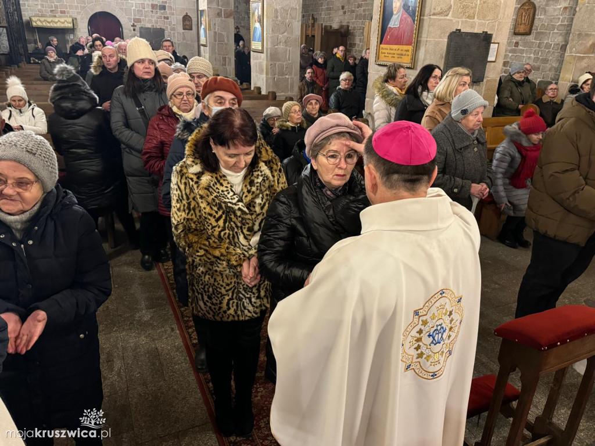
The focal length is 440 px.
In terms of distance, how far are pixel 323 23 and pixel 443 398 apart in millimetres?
17023

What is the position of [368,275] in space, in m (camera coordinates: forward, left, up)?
(1.26, -0.20, -0.15)

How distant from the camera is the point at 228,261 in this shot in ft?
7.09

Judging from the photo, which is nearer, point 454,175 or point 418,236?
point 418,236

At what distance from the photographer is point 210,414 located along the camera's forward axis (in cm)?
260

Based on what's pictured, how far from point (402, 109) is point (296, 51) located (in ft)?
18.3

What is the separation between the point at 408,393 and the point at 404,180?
2.34ft

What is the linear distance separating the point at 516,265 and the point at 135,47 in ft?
14.2

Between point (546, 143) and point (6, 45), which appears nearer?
point (546, 143)

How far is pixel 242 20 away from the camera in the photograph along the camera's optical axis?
63.2 feet

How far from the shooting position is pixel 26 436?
182 cm

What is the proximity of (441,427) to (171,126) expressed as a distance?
9.67 ft

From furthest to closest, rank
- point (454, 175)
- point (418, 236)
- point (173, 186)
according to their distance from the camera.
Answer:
point (454, 175)
point (173, 186)
point (418, 236)

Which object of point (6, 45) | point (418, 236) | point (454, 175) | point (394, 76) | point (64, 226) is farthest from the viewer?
point (6, 45)

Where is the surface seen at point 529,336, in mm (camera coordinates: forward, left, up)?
(1781, -942, -462)

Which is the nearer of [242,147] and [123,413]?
[242,147]

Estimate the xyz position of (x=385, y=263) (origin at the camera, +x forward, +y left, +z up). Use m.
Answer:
(1.26, -0.25, -0.12)

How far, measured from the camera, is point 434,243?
1319 mm

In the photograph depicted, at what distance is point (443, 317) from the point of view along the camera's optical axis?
1404mm

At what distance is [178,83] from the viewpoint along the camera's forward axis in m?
3.48

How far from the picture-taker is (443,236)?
1.34m

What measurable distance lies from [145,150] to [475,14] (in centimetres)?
450

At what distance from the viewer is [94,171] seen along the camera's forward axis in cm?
401
